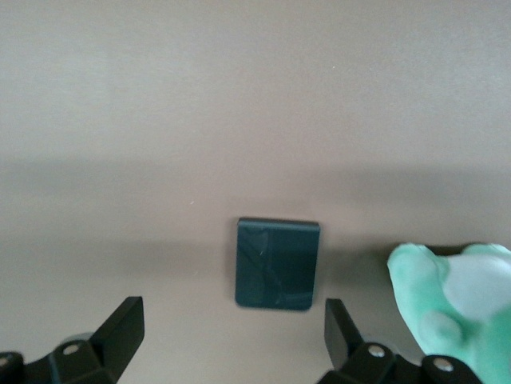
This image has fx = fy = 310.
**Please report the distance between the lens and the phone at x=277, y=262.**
0.277 metres

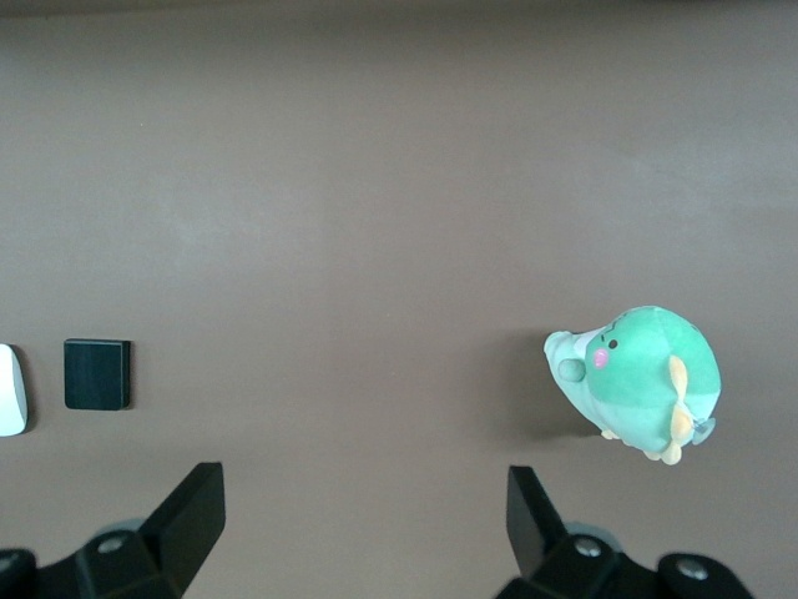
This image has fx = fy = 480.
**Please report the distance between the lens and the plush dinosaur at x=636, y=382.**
0.391 metres

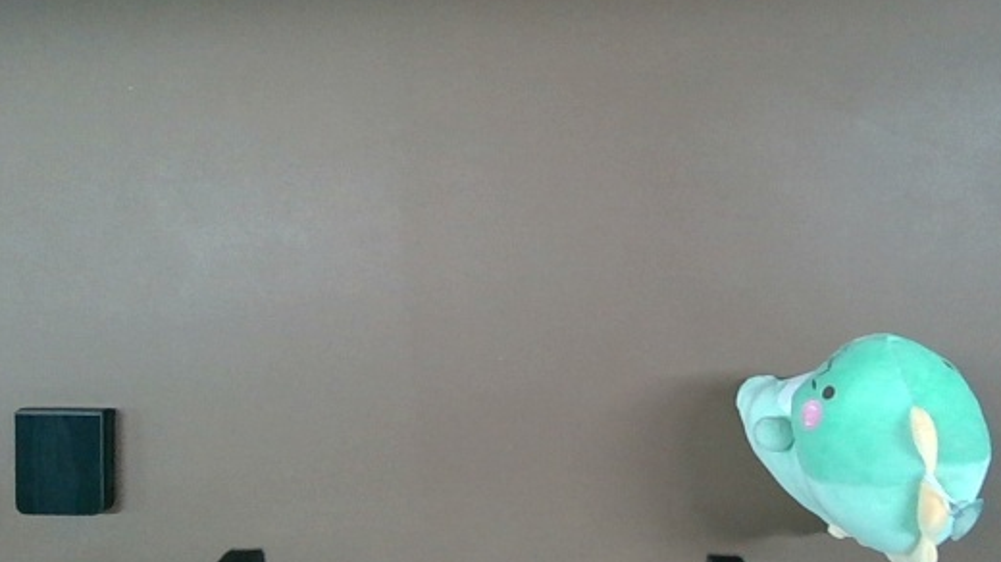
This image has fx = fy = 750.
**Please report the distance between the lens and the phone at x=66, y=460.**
0.585 metres

